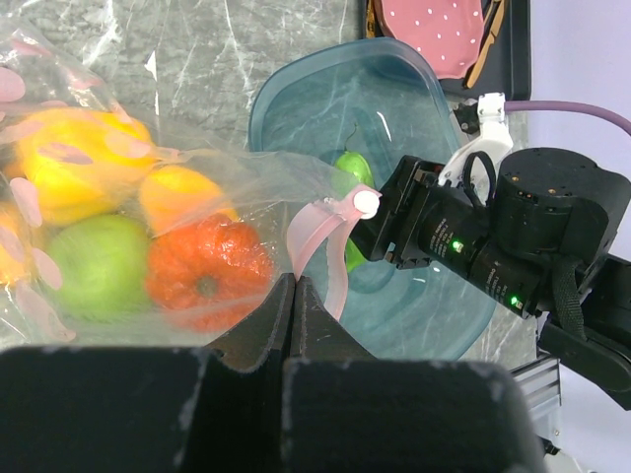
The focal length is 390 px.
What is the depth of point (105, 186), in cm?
27.2
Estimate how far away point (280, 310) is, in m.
0.10
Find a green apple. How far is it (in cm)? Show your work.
Location: (94, 265)
Edges: (93, 216), (112, 313)
Size in pixels = sqrt((112 - 93)**2 + (313 - 216)**2) = 99 px
Real size ~ 6.9 cm
Depth = focal length * real size / size in pixels = 390 * 6.9 / 99 = 27.2 cm
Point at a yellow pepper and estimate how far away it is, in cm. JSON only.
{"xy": [69, 163], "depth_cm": 26.5}
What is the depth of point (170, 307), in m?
0.26
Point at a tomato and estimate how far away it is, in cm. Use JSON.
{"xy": [202, 272], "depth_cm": 25.5}
